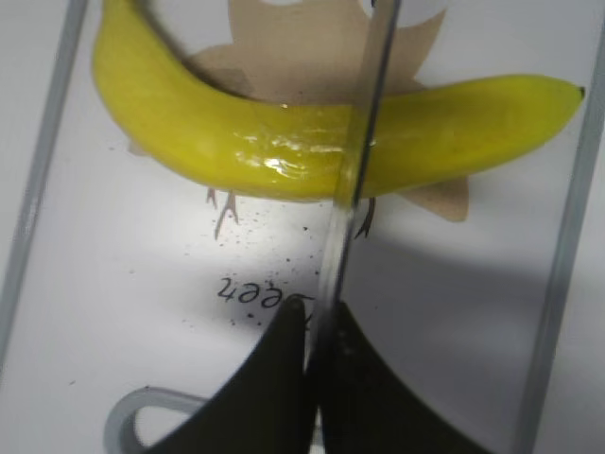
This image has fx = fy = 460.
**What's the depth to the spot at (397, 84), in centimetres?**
About 18.7 centimetres.

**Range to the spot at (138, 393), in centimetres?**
It's roughly 19.1 centimetres from the lens.

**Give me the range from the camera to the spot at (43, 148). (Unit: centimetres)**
That's 19.3 centimetres.

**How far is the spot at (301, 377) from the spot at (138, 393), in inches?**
My estimate is 4.9 inches.

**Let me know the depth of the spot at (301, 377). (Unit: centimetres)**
About 9.4 centimetres.

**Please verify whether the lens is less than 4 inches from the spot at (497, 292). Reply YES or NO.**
NO

